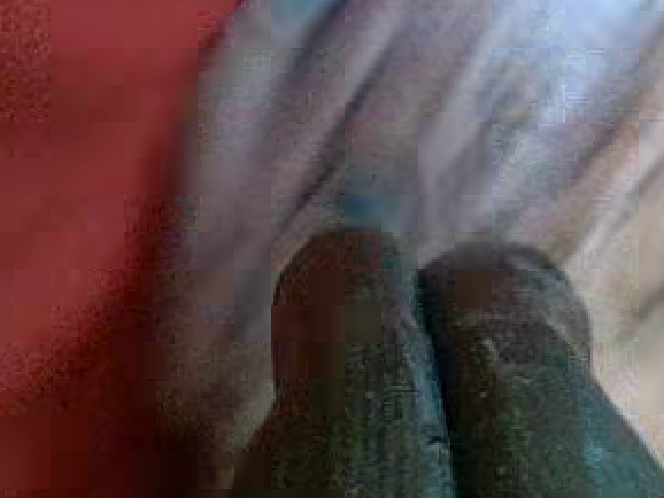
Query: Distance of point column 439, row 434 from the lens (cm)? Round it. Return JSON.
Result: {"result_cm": 7}
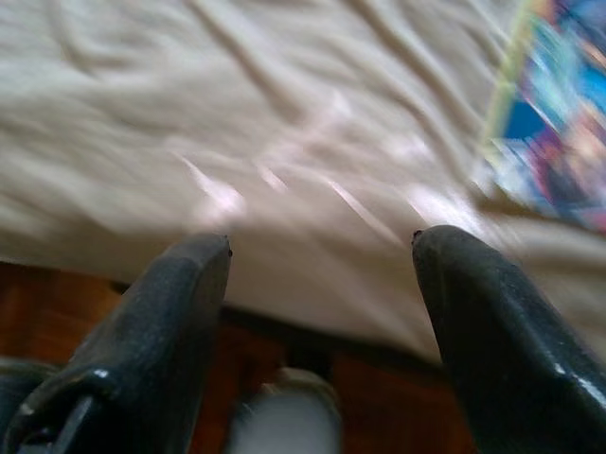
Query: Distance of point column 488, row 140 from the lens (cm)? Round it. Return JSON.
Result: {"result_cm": 21}
